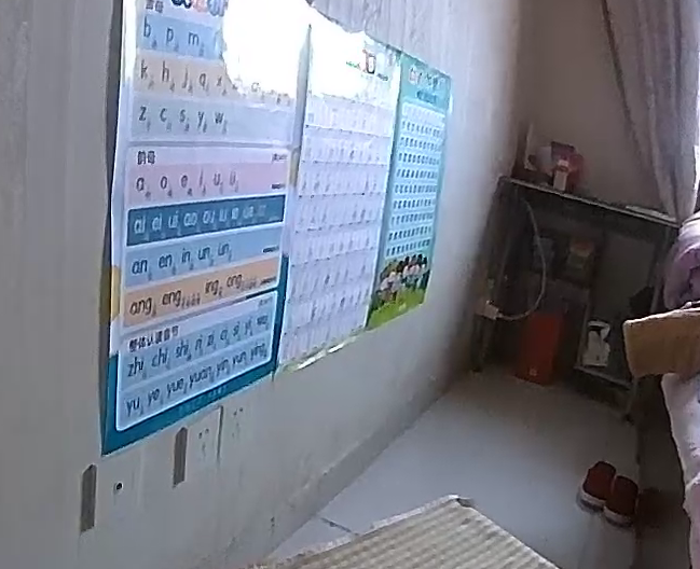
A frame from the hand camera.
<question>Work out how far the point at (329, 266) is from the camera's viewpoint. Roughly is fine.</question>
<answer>1174 mm.</answer>
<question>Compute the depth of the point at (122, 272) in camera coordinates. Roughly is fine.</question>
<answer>685 mm.</answer>
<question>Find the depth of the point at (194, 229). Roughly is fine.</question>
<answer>791 mm.</answer>
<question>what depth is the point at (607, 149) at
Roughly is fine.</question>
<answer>2615 mm.</answer>
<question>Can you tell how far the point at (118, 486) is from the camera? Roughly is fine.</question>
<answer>750 mm.</answer>
